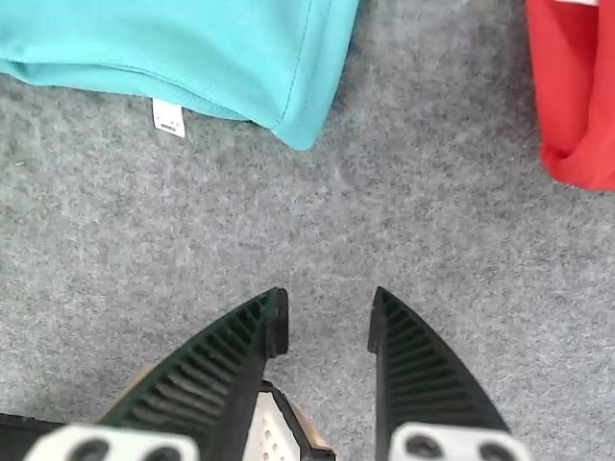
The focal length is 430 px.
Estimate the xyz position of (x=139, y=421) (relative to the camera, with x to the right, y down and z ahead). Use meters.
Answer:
(-0.033, 0.035, 0.080)

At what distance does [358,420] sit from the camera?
26.0 centimetres

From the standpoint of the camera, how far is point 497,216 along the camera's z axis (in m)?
0.21

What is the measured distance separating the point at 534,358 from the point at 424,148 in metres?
0.14

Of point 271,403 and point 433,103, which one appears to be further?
point 271,403

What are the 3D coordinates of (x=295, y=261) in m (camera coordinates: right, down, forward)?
(-0.011, 0.016, 0.221)

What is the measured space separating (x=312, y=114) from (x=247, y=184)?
0.05 metres

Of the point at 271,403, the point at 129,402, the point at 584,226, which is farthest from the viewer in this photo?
the point at 271,403

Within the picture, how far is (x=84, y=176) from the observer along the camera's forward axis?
0.669 feet

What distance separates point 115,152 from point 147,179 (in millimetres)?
18

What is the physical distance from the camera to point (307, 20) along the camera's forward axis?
6.90 inches

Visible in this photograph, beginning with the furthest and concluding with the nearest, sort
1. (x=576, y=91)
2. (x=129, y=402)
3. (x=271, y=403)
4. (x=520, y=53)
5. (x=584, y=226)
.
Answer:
(x=271, y=403) > (x=584, y=226) > (x=520, y=53) > (x=576, y=91) > (x=129, y=402)

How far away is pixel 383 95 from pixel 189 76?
8.3 centimetres

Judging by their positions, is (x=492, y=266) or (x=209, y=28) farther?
(x=492, y=266)

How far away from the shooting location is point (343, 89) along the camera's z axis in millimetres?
190

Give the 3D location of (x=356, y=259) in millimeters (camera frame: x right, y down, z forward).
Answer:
(20, 15, 221)

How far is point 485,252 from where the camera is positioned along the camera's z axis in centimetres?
22.0

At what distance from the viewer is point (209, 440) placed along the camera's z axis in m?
0.08

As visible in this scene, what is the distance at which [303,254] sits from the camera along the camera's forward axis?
220mm

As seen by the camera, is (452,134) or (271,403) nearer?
(452,134)

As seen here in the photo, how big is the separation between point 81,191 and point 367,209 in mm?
137

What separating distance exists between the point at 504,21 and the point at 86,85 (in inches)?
6.90

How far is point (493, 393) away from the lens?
0.831 ft
